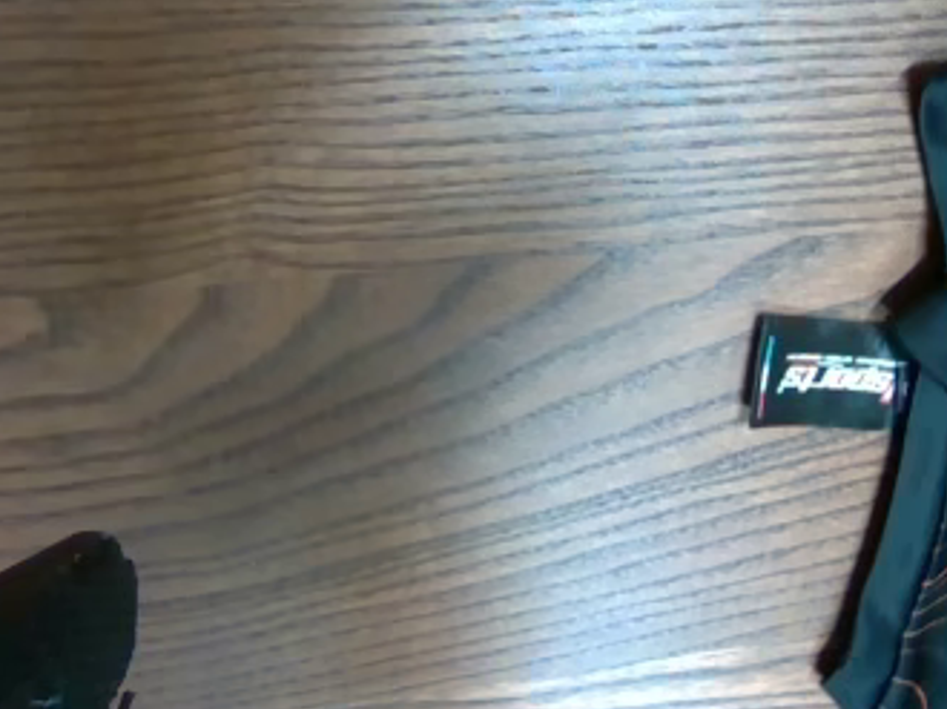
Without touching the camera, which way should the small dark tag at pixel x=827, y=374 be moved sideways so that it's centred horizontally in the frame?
left
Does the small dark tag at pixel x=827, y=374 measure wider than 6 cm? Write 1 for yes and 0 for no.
0
